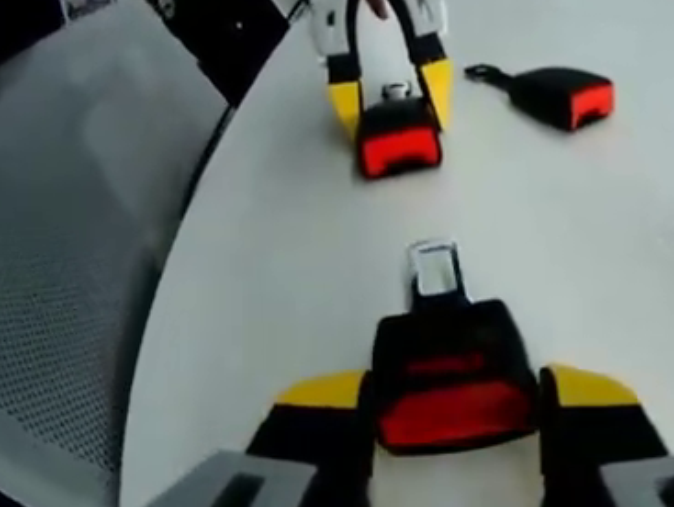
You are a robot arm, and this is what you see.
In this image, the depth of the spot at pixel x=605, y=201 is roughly 16.3 centimetres.
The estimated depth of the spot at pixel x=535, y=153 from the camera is 20.8 centimetres.
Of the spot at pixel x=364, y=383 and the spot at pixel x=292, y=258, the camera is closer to the spot at pixel x=364, y=383.
